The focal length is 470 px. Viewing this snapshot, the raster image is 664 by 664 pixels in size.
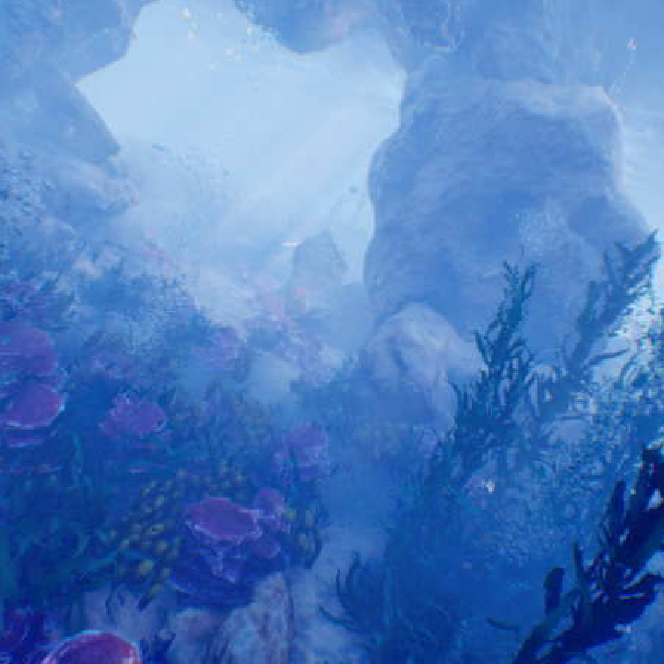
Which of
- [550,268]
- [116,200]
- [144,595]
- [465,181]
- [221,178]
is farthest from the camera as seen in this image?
[221,178]

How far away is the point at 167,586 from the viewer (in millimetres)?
6748

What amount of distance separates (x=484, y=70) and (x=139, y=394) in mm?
12587

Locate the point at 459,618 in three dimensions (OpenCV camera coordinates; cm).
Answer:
(179, 407, 708)

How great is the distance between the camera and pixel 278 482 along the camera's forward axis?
31.5ft

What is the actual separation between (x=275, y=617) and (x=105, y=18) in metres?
16.9

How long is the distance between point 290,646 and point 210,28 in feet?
138

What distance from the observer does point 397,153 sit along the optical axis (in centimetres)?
1533

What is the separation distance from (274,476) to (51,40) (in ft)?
46.6

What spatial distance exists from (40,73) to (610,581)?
1811 centimetres

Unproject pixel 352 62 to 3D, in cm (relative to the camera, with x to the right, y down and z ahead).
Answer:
(127, -1718, 2939)

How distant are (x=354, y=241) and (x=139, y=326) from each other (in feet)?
85.9

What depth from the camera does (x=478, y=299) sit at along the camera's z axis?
14005mm

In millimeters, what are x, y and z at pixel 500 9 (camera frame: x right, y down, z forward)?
(4561, -8800, 12724)

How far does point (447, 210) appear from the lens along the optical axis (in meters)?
13.8

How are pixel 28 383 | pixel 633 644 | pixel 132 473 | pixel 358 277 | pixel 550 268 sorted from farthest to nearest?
1. pixel 358 277
2. pixel 550 268
3. pixel 633 644
4. pixel 132 473
5. pixel 28 383

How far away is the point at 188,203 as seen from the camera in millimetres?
27523

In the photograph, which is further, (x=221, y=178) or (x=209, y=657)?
(x=221, y=178)

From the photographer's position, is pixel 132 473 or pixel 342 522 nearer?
pixel 132 473

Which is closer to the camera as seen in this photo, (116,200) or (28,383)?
(28,383)

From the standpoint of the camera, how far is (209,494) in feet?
26.7

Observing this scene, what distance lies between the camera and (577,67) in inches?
546

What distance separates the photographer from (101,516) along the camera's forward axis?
21.1 feet
